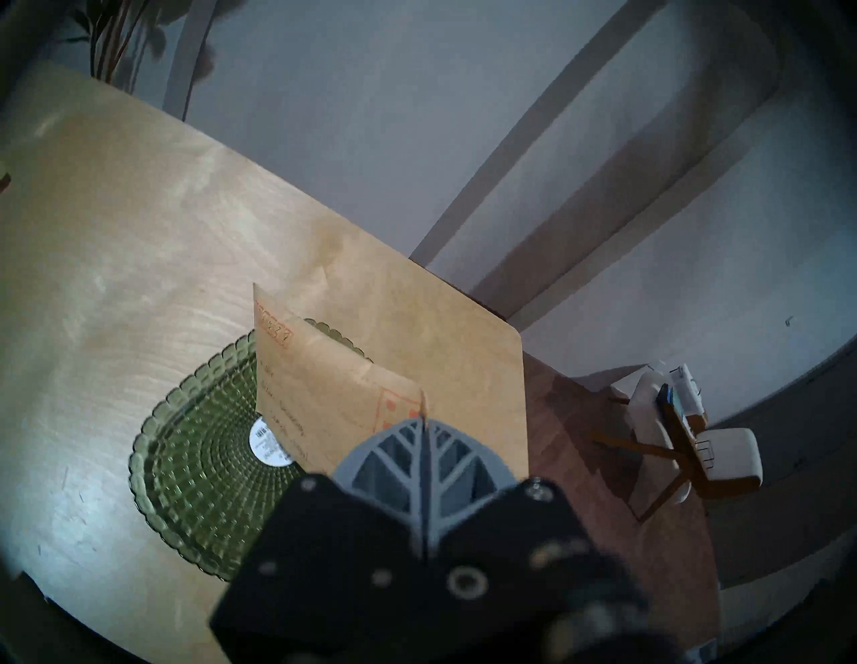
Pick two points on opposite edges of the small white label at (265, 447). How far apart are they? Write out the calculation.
Real size ≈ 3.9 cm
Edges: (251, 427), (280, 466)
Size in pixels = √((280 − 251)² + (466 − 427)²) = 49 px
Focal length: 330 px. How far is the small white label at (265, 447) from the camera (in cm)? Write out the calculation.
Depth = focal length × real size / size in pixels = 330 × 3.9 / 49 = 26.3 cm
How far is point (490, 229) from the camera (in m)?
1.624
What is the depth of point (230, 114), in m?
1.287
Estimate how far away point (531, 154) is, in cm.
134.7
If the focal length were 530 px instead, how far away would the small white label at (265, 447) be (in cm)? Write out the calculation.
Depth = focal length × real size / size in pixels = 530 × 3.9 / 49 = 42.2 cm
